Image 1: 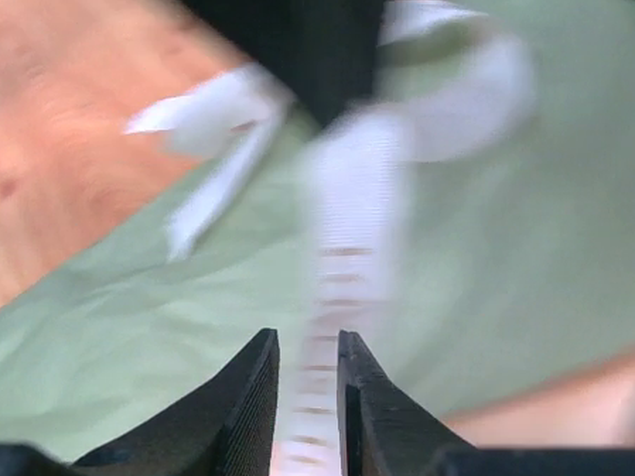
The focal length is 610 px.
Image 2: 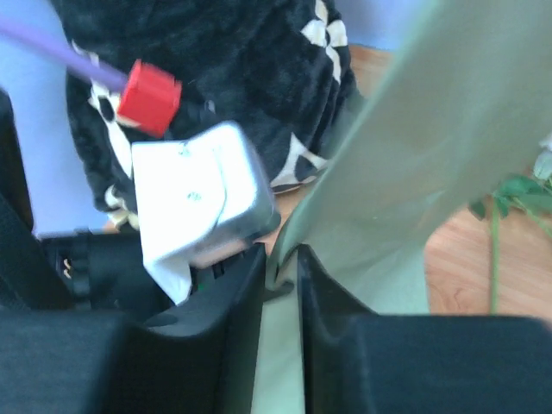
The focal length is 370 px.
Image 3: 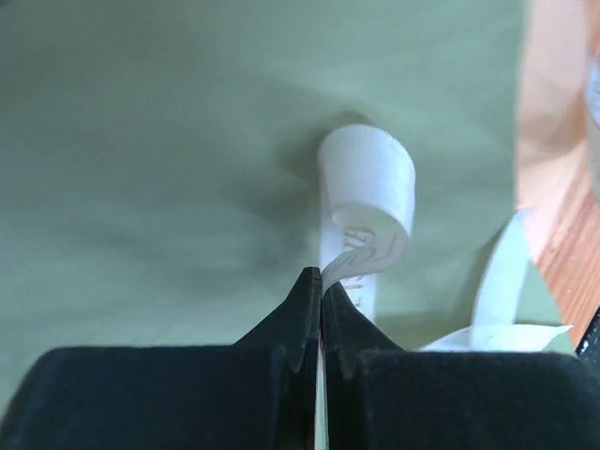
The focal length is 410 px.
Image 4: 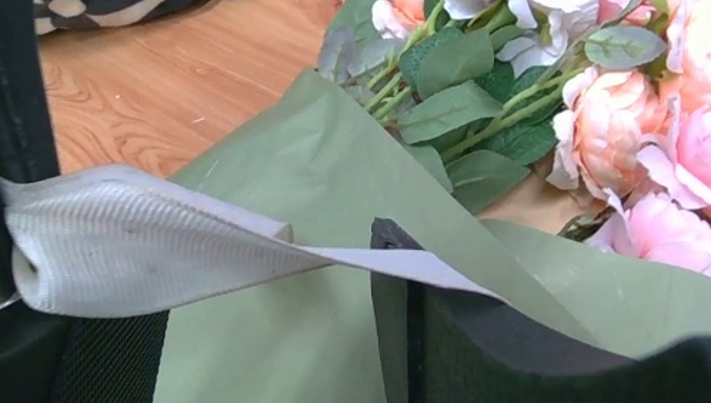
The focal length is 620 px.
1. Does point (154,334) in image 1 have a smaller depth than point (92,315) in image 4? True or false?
false
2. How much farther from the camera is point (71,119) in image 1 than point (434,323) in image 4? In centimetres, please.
32.9 centimetres
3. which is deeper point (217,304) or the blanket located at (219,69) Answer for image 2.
the blanket located at (219,69)
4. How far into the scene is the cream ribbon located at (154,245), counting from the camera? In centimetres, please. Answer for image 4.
8.5 centimetres
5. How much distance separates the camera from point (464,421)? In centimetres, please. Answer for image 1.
18.2 centimetres
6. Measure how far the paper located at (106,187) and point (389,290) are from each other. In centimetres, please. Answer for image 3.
14.7 centimetres
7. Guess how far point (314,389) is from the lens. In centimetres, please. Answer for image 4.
17.2 centimetres
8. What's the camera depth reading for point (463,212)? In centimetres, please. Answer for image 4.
17.8 centimetres
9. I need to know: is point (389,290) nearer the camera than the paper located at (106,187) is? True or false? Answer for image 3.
false
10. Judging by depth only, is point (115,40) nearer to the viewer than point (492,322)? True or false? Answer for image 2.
false
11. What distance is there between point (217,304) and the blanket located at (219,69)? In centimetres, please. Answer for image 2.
34.5 centimetres
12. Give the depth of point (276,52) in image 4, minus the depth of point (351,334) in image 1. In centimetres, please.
24.7 centimetres
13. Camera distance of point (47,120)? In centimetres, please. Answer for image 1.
42.4 centimetres
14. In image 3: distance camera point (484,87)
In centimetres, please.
21.2 centimetres
